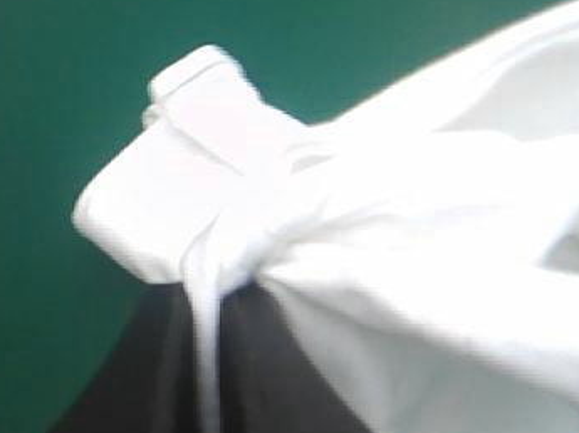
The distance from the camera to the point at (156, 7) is 54 centimeters.
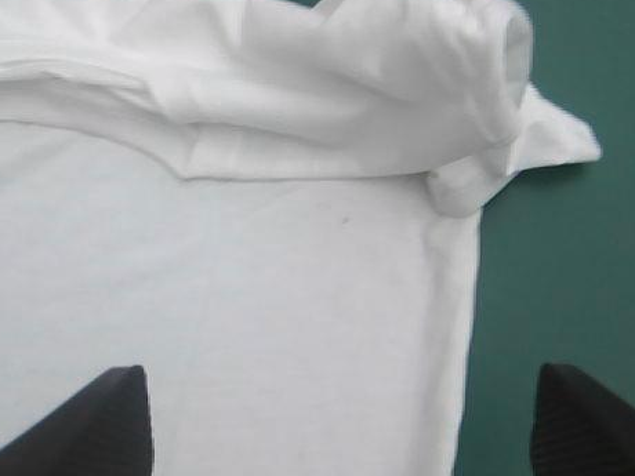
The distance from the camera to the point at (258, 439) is 34 centimeters.
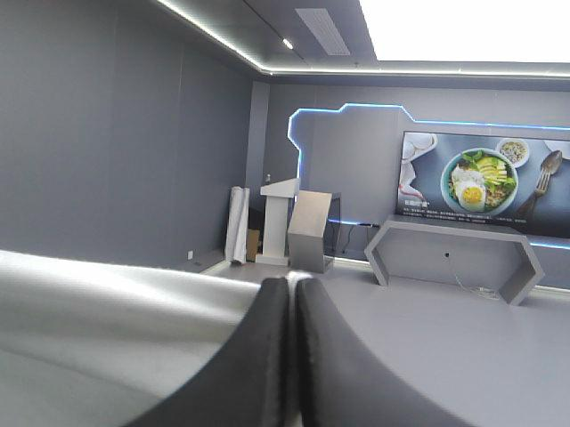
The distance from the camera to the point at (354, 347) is 9 centimeters.
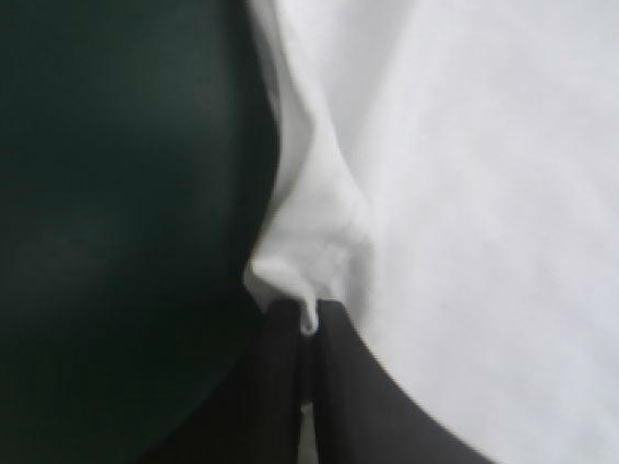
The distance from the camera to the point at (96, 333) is 13 centimeters.
